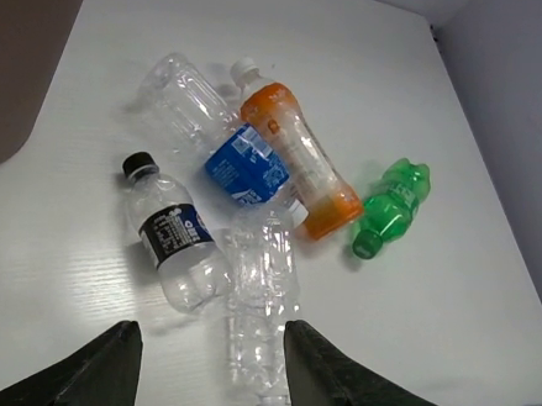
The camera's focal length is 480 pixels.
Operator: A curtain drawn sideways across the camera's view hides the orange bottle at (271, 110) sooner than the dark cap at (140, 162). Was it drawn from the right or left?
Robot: Right
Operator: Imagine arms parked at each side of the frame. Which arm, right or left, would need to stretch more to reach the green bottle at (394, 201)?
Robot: Left
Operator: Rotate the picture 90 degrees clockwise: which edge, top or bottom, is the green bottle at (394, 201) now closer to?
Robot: Bottom
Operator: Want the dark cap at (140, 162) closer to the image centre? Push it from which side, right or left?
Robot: Left
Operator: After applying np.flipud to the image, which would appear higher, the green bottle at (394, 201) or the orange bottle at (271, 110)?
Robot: The green bottle
